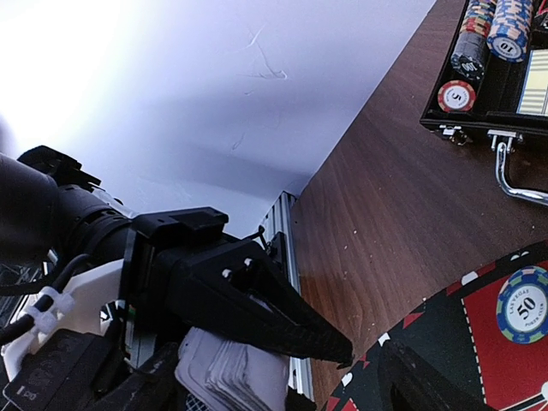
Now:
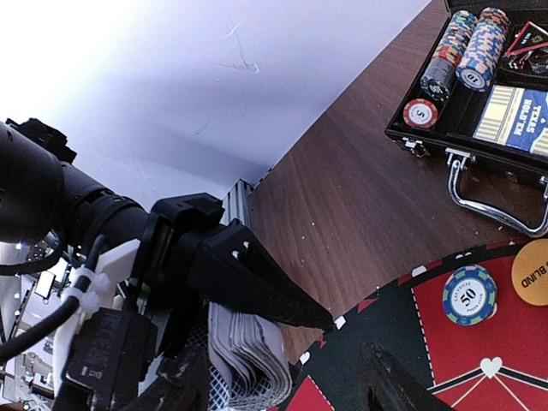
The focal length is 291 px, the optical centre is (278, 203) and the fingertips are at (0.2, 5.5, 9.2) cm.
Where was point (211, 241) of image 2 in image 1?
[194, 259]
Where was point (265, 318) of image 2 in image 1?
[261, 348]
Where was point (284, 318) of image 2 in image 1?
[285, 348]
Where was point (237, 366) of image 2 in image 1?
[210, 404]
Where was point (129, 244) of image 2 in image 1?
[113, 264]
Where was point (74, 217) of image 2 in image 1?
[74, 238]
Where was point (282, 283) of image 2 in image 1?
[293, 306]
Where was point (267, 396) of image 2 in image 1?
out of view
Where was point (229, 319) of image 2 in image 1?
[215, 348]
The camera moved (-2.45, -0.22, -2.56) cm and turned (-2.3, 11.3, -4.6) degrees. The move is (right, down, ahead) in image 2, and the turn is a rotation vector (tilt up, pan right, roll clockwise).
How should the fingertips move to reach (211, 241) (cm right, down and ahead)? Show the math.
In image 1: (194, 259)
Lens distortion: small
Corrected for the turn = (194, 259) rotated by (2.3, -11.3, 4.6) degrees = (124, 241)
Disparity in x = 124 - 211 = -87 px
Pixels from centre = 124 - 278 = -154 px
Depth = (focal length * move right - pixels from centre * move ahead) / disparity = (291 * (-2.45) - (-154) * (-2.56)) / (-87) = (-712.95 - 394.24) / (-87) = -1107.19 / (-87) = 12.7 cm
Right of the camera = (x - centre x) * depth / focal length = (211 - 278) * 12.7 / 291 = -2.9 cm
Down from the camera = (y - centre y) * depth / focal length = (241 - 203) * 12.7 / 291 = 1.7 cm
From the fingertips = (right, down, depth) - fingertips = (-2.9, 1.7, 12.7) - (0.2, 5.5, 9.2) = (-3.1, -3.8, 3.5) cm
Is that point where the fingertips would close? no
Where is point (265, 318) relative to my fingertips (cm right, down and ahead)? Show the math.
In image 1: (261, 348)
Lens distortion: significant, but it mostly cancels in the depth
Corrected for the turn = (261, 348) rotated by (2.3, -11.3, 4.6) degrees = (191, 334)
Disparity in x = 191 - 265 = -74 px
Pixels from centre = 191 - 278 = -87 px
Depth = (focal length * move right - pixels from centre * move ahead) / disparity = (291 * (-2.45) - (-87) * (-2.56)) / (-74) = (-712.95 - 222.72) / (-74) = -935.67 / (-74) = 12.6 cm
Right of the camera ~ -0.6 cm
Down from the camera ~ 5.3 cm
From the fingertips = (right, down, depth) - fingertips = (-0.6, 5.3, 12.6) - (0.2, 5.5, 9.2) = (-0.8, -0.2, 3.4) cm
Is that point where the fingertips would close? no
